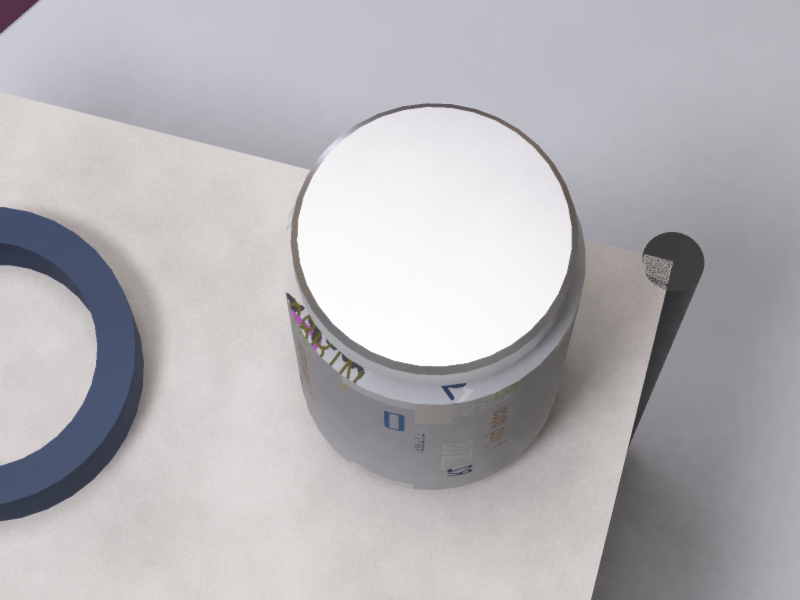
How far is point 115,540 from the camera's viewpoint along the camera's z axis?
694 millimetres

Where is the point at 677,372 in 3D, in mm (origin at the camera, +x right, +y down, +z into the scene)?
(129, 34, 997)

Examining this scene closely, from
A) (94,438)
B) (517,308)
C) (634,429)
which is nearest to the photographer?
(517,308)

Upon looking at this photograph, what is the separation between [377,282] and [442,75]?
0.476m

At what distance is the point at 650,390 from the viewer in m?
0.852

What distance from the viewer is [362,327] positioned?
57.5 centimetres

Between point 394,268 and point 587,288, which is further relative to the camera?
point 587,288

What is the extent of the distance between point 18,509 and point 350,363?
0.502 ft

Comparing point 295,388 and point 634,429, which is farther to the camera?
point 634,429

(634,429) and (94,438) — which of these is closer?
(94,438)

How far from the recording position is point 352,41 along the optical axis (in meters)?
1.048

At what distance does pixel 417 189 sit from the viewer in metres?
0.587

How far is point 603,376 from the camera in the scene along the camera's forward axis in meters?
0.710

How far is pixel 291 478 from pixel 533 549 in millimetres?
82

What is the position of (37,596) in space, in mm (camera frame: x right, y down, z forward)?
(-117, 95, 689)

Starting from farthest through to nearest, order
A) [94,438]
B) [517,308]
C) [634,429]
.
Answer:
[634,429] → [94,438] → [517,308]

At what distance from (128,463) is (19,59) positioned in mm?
396

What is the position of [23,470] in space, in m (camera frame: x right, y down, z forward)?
(-0.119, 0.054, 0.677)

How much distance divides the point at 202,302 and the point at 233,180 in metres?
0.045

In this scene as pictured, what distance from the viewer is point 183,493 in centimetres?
69.9

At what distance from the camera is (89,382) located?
710mm

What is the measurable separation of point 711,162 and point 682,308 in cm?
29.7

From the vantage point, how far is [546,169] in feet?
1.931
